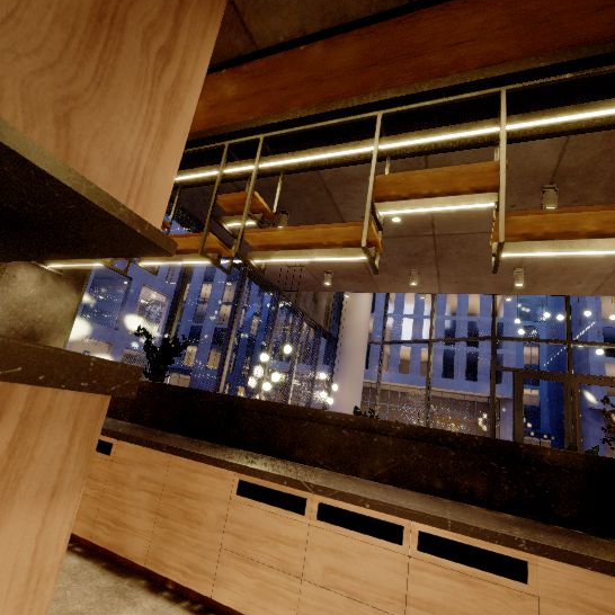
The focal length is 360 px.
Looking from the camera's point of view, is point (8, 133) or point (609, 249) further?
point (609, 249)

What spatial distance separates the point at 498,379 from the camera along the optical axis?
36.8 meters

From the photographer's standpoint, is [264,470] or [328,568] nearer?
[328,568]

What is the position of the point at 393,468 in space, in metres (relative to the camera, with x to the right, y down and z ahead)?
(0.56, 1.05, 2.39)

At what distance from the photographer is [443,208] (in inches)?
111

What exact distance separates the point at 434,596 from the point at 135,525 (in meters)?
1.77

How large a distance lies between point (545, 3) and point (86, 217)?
11.3ft

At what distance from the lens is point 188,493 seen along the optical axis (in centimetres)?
217

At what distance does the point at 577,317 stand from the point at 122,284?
40102 millimetres

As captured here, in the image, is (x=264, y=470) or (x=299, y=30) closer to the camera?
(x=264, y=470)

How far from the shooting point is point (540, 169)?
4774 millimetres

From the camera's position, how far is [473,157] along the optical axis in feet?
15.5

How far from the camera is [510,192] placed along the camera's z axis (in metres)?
5.26

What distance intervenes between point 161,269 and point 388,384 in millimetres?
25044

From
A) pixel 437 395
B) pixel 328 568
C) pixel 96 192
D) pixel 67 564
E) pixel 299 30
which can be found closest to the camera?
pixel 96 192

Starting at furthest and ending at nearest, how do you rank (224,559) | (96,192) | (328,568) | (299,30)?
(299,30)
(224,559)
(328,568)
(96,192)

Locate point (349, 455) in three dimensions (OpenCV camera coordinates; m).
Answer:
(0.29, 1.03, 2.51)

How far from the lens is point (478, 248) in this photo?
688cm

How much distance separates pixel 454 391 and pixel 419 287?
2938 centimetres

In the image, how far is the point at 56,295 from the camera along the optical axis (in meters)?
4.74

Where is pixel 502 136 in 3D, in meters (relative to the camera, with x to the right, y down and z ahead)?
(1.32, -1.16, 2.54)

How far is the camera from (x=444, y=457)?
7.57 feet

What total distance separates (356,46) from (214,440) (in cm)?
364
